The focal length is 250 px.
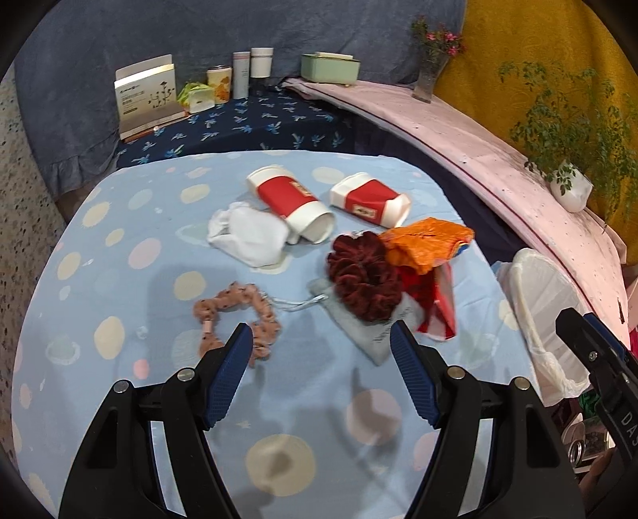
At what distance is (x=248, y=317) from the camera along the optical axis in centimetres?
20.3

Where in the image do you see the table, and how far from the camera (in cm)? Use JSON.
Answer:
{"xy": [120, 248], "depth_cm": 23.2}

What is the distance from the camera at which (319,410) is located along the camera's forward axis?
16.2 centimetres

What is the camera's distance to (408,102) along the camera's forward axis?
2.498ft

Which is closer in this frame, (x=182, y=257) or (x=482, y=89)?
(x=182, y=257)

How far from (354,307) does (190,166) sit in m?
0.349

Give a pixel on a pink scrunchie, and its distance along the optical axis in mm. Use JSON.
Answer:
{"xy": [235, 315], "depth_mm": 202}

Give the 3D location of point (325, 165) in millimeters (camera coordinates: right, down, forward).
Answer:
(8, -152, 380)

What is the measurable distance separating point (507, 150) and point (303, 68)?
82.0 cm

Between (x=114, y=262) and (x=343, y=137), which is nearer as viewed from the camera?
(x=114, y=262)

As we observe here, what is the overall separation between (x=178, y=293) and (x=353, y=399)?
0.600 feet

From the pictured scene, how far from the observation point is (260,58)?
0.636 m

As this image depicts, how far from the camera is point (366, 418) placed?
160 mm

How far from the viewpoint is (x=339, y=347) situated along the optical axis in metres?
0.197

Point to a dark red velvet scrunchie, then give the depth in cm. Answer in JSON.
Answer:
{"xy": [365, 276], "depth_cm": 20.6}

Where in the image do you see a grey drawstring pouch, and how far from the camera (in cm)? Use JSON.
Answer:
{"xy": [359, 327], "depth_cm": 20.8}

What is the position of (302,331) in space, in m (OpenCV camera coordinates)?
(-0.015, 0.062, 0.203)

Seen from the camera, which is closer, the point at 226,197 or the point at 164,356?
the point at 164,356

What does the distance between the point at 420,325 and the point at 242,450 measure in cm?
18.8

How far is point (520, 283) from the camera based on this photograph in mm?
248

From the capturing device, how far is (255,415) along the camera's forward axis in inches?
6.02
